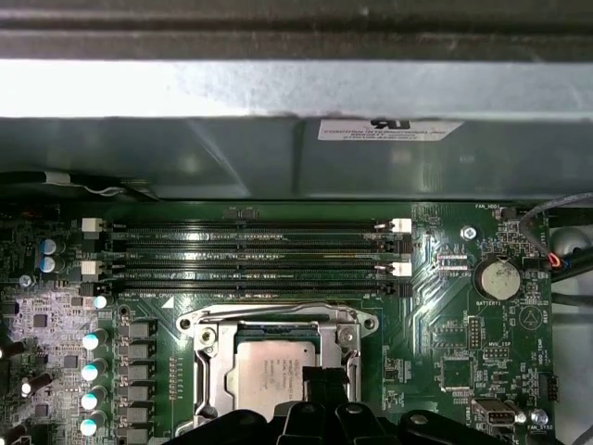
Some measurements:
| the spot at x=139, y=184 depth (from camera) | 171 mm |
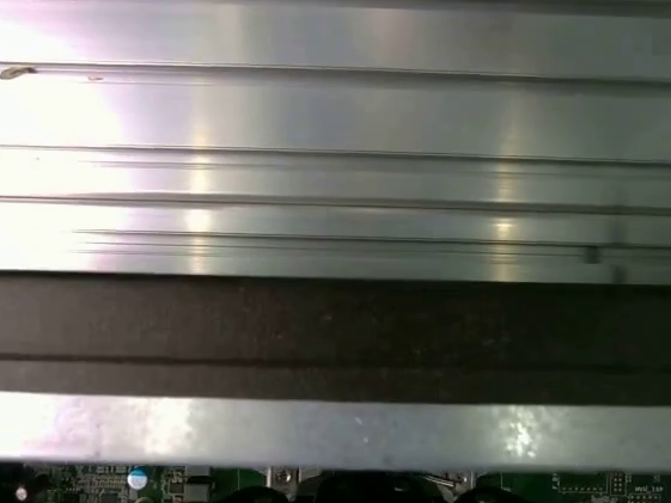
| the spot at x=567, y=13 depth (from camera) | 227 mm |
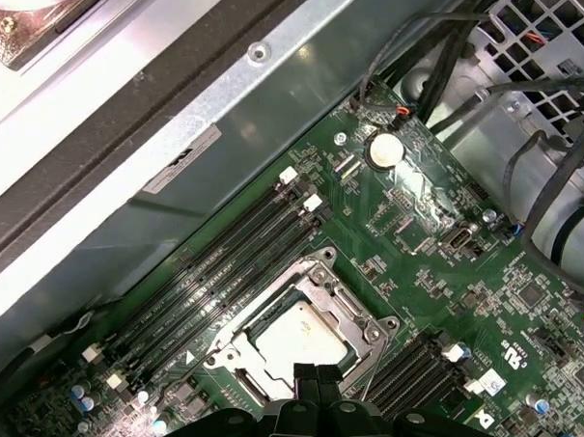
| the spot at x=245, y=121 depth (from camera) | 134 mm |
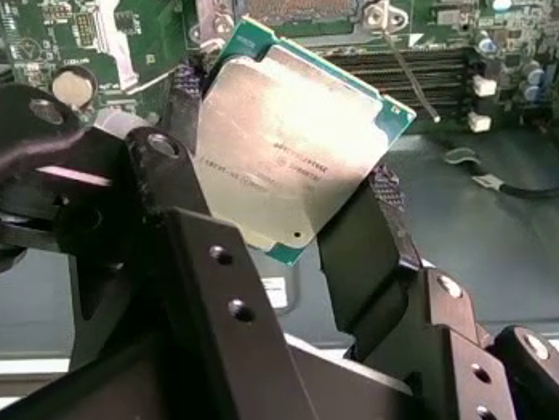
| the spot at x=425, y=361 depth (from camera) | 102 mm |
